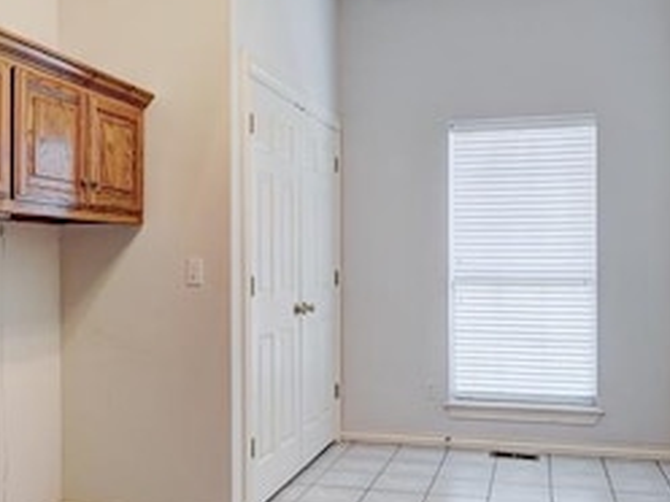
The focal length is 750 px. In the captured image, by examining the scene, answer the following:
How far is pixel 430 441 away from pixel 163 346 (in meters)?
2.27

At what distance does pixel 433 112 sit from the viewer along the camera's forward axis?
16.4ft

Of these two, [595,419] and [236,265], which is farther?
[595,419]

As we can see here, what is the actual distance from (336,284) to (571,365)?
1.62m

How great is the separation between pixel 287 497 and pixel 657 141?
3.10 meters

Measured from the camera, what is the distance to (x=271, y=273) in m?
3.83

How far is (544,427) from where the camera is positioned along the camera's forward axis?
480cm

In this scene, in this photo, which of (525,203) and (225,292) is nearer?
(225,292)

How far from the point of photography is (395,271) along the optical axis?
200 inches

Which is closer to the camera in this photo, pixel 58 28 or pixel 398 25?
pixel 58 28

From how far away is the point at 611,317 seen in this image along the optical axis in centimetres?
474

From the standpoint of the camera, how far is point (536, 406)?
190 inches

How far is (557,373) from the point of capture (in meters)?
4.81

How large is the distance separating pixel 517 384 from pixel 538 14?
240 cm

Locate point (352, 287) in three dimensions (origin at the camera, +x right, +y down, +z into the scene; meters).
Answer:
(0.12, 0.26, 5.13)

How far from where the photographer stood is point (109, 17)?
345cm

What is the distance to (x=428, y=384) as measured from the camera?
4972mm

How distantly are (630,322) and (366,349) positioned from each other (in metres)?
1.71

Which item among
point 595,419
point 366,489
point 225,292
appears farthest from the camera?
point 595,419

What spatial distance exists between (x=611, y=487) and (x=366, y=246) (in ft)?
7.00

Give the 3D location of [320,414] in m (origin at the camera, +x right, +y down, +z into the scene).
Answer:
(-0.10, 1.04, 4.69)

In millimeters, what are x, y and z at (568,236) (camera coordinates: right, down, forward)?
(1499, -89, 4820)

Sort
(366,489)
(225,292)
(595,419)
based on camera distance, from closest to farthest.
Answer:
(225,292) < (366,489) < (595,419)
